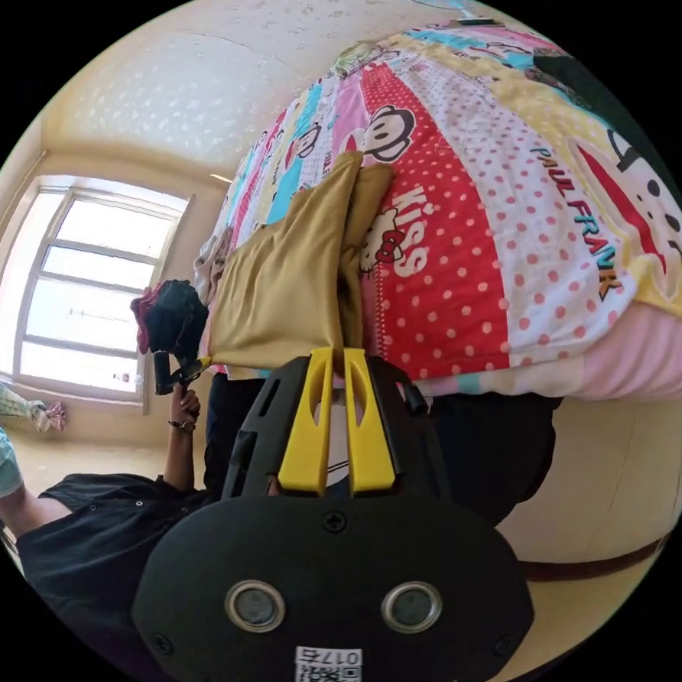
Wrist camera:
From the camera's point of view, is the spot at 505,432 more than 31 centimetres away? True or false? False.
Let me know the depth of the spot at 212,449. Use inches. 18.3 inches.
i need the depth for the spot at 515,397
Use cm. 13.4 centimetres.
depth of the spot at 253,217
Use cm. 60.2 centimetres.
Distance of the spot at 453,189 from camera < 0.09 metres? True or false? False.
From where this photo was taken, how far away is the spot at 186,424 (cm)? 42.2 centimetres.
